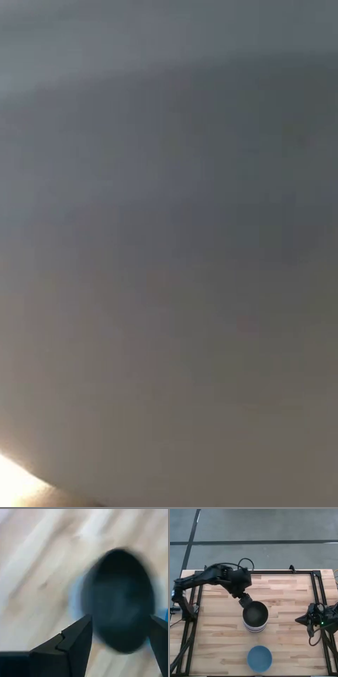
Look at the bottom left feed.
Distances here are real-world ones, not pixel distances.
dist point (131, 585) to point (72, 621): 0.198 meters
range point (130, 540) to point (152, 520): 0.105 meters
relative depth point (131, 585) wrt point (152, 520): -0.183 meters
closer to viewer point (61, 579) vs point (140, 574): Point (140, 574)
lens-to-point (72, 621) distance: 0.396 meters
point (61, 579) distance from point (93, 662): 0.235 meters
